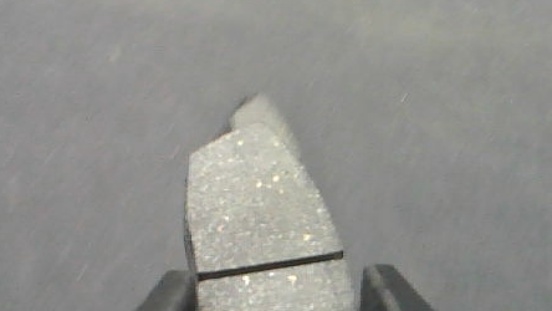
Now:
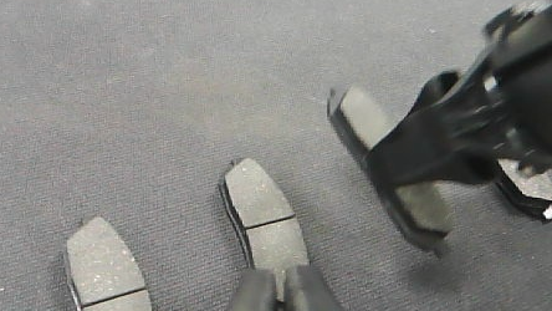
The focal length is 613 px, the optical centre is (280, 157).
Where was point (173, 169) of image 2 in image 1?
[325, 62]
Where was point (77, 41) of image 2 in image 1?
out of view
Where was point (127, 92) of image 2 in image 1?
out of view
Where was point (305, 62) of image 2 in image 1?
out of view
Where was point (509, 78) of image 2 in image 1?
out of view
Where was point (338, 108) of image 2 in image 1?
moved
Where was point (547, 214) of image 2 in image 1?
out of view
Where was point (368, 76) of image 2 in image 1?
out of view
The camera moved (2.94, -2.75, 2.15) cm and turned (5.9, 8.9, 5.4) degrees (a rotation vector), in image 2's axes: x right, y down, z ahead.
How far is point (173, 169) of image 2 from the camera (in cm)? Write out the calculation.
Same point in image 1: (325, 62)
Lens distortion: small
With the camera's turn undone = (325, 62) rotated by (-5.9, -8.9, -5.4) degrees = (224, 126)
Disparity in x = 224 − 173 = 51 px
Pixels from centre = 224 − 280 = -56 px
Depth = (focal length × move right − pixels from centre × move ahead) / disparity = (613 × 2.94 − (-56) × 2.15) / 51 = (1802.22 − (-120.4)) / 51 = 1922.62 / 51 = 37.7 cm
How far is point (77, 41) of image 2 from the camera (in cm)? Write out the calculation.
Same point in image 1: out of view, so can't triangulate
Depth ≈ 43.5 cm
